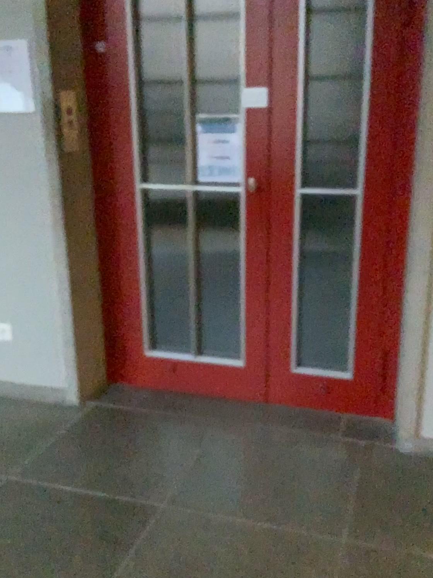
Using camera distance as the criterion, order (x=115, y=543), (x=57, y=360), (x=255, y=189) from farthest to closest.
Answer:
1. (x=57, y=360)
2. (x=255, y=189)
3. (x=115, y=543)

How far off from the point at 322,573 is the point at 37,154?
212cm

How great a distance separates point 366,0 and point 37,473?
2307 millimetres

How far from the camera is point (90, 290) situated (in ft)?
10.4

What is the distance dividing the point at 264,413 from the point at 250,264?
730mm

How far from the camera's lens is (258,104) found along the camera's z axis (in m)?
2.76

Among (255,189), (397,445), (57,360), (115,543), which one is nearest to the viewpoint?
(115,543)

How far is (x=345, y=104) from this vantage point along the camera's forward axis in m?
2.65

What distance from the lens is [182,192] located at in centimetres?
301

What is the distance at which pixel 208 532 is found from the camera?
2182 millimetres

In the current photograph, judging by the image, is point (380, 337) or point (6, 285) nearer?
point (380, 337)

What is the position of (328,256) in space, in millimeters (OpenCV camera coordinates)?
(507, -149, 2832)

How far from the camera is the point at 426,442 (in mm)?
2659

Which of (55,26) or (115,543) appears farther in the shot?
(55,26)

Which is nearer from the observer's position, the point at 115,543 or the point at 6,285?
the point at 115,543

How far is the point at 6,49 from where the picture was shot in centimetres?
281

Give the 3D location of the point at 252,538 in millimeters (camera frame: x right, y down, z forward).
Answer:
(125, 857, 2150)

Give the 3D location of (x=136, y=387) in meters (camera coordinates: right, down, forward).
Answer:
(-0.42, 0.52, 3.31)

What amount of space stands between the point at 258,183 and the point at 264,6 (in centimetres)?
74

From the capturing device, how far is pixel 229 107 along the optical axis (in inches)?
111

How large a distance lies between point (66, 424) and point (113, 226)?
98cm

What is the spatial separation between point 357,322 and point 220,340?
837 millimetres

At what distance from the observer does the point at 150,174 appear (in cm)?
307
